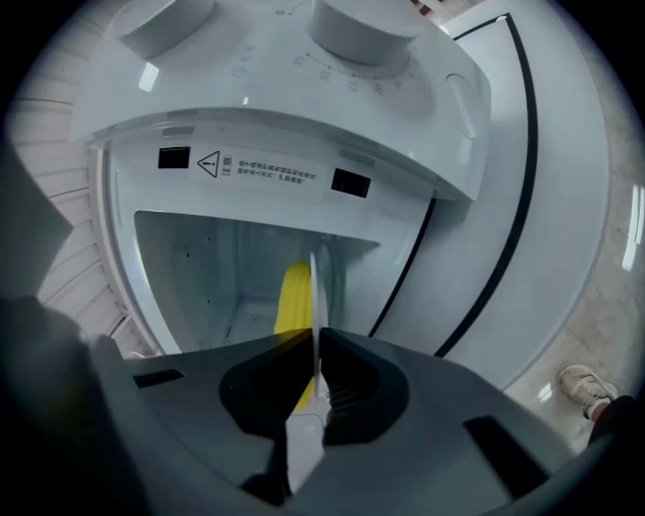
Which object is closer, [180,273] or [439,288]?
[439,288]

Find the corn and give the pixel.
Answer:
[294,297]

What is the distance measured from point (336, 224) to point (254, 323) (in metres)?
0.369

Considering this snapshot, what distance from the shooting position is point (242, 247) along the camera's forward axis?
350mm

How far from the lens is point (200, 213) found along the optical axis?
84 millimetres

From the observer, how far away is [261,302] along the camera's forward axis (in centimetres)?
41.1

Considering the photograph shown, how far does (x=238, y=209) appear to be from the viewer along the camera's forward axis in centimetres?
8.7

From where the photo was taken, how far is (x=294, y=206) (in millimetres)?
93

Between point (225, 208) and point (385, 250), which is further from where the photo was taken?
point (385, 250)

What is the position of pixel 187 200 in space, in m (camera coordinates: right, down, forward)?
(-0.089, -0.037, 0.079)

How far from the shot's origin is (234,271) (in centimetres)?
35.2

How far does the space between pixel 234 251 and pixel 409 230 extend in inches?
14.14

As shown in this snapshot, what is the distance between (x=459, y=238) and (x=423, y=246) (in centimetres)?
3.3

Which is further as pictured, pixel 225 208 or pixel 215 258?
pixel 215 258

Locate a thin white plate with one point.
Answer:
(313,293)

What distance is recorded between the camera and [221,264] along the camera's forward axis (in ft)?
0.950

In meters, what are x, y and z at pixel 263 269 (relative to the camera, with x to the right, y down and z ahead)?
(-0.154, 0.038, 0.387)

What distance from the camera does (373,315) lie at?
0.511 feet

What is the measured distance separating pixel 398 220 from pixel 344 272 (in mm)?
84
